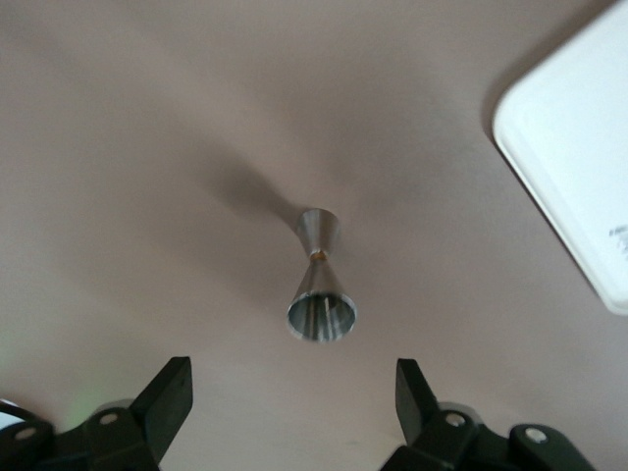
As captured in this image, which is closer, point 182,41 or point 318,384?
point 182,41

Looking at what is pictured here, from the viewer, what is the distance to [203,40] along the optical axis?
265mm

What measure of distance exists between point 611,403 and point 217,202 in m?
0.59

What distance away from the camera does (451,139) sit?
31.0 centimetres

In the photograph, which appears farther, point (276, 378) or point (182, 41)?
point (276, 378)

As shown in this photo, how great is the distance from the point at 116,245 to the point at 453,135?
12.53 inches

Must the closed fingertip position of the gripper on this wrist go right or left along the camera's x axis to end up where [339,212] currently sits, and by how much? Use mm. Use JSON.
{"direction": "right", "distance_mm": 30}

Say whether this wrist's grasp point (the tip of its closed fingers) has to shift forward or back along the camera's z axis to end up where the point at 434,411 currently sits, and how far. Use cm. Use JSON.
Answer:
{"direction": "back", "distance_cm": 4.9}

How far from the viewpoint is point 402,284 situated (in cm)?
39.4

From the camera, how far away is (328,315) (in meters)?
0.27

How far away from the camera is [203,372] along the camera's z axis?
18.27 inches

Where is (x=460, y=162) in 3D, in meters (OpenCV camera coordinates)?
(0.121, -0.065, 0.321)

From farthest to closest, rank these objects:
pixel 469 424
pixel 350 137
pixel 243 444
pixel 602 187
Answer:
1. pixel 243 444
2. pixel 602 187
3. pixel 350 137
4. pixel 469 424

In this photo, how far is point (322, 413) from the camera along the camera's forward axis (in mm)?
522

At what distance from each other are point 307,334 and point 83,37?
0.26 metres

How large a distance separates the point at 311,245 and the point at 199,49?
0.17 m

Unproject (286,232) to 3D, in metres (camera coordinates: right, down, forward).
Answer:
(-0.029, -0.007, 0.355)

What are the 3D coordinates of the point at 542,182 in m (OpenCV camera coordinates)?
(0.197, -0.051, 0.331)

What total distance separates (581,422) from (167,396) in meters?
0.65

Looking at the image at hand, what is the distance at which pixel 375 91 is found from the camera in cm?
28.7

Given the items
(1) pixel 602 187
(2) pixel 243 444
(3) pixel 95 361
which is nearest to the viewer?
(1) pixel 602 187

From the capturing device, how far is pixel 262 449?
1.867 ft

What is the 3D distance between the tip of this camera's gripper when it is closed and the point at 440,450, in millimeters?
83

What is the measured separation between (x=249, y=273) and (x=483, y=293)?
0.812ft

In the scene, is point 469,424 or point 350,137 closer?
point 469,424

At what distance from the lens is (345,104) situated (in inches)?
11.50

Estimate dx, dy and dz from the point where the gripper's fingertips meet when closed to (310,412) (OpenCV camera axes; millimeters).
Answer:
(1, 175, 355)
